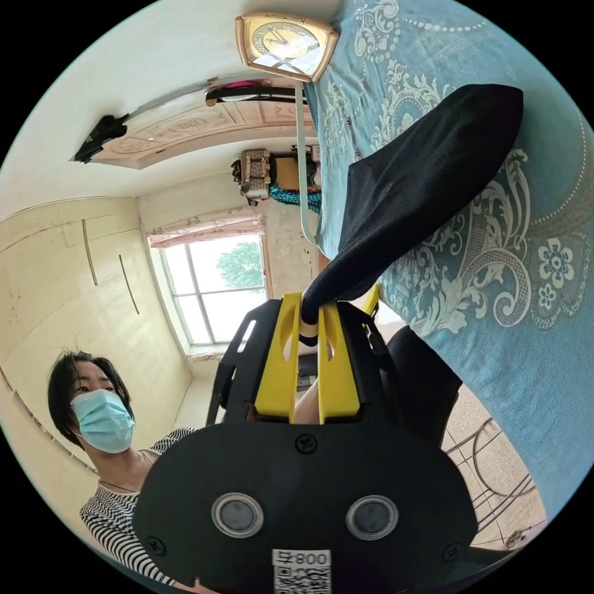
The spot at x=241, y=228 appears at a camera distance of 3.8 m.
From the viewpoint of this photo, the spot at x=218, y=251 is 4.2 m away.
Between the spot at x=476, y=312 and the spot at x=197, y=237, the one closer to the camera is the spot at x=476, y=312.
The z-distance from the camera to the spot at x=262, y=165 is 2.4 m.
The distance between the camera and the spot at x=157, y=221 comes out to 3.5 m.
The camera sees the spot at x=149, y=273 at a depth of 3.9 m.
